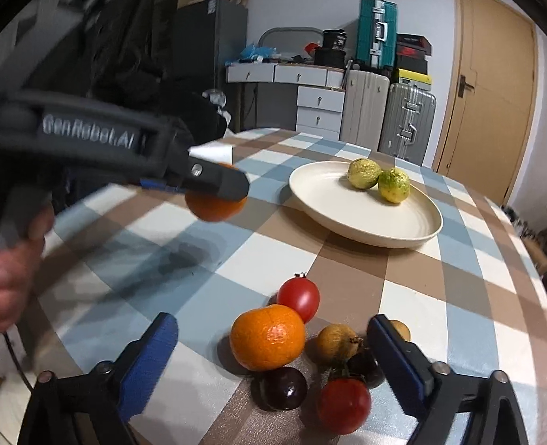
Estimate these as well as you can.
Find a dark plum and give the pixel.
column 284, row 388
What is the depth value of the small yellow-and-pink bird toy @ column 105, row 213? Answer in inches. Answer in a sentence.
There isn't a small yellow-and-pink bird toy in this view.
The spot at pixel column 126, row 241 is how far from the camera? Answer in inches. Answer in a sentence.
Relative to the camera, the spot at pixel column 126, row 241 sits at a depth of 9.0 inches.
